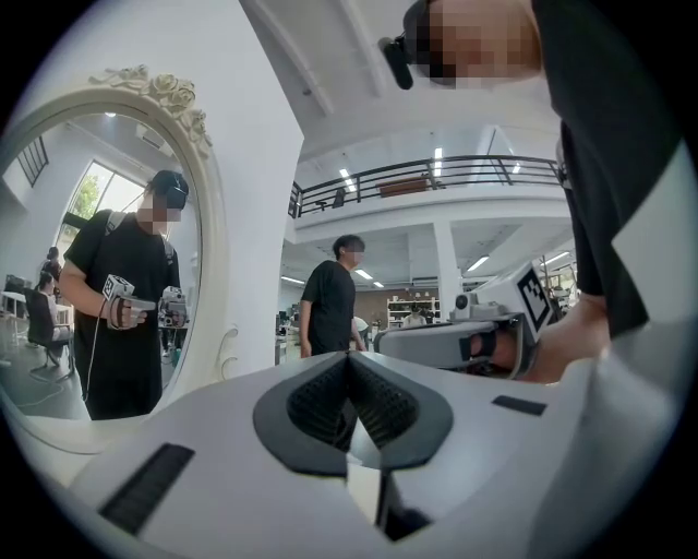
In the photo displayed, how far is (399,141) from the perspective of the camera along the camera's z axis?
3083 millimetres

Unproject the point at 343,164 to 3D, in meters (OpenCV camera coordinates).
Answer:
(-0.121, -2.861, 3.675)

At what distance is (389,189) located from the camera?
8.304ft

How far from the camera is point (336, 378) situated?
0.302 ft

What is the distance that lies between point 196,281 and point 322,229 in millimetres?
2467

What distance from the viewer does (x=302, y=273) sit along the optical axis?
429.9 cm

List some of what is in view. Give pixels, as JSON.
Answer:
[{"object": "mirror", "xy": [119, 252]}]

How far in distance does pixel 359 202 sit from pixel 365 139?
1.769 m

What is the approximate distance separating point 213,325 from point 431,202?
96.25 inches

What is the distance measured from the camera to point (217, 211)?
266mm

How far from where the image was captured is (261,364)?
0.396 metres

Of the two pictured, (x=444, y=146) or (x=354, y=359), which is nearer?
(x=354, y=359)

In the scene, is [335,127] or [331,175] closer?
[335,127]

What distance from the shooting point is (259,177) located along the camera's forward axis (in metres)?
0.407

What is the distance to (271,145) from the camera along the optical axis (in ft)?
1.454

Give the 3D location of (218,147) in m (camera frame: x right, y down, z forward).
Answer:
(-0.299, -0.300, 0.261)

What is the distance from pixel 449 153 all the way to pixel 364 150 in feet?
6.997

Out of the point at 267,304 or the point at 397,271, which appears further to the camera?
the point at 397,271
